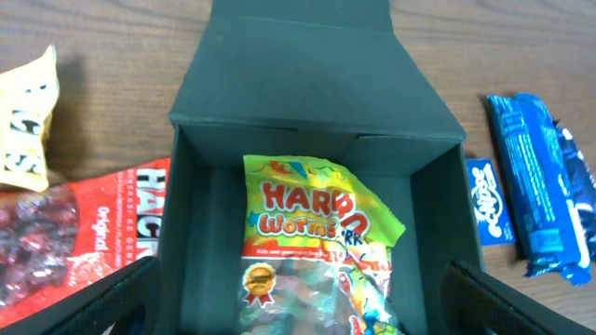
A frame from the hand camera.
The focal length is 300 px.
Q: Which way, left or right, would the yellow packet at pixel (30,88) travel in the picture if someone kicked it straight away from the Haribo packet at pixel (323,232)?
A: left
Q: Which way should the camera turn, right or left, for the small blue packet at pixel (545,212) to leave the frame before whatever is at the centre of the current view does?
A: left
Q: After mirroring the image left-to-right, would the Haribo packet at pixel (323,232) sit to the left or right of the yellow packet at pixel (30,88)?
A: left
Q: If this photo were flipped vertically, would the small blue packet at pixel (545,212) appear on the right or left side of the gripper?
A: right
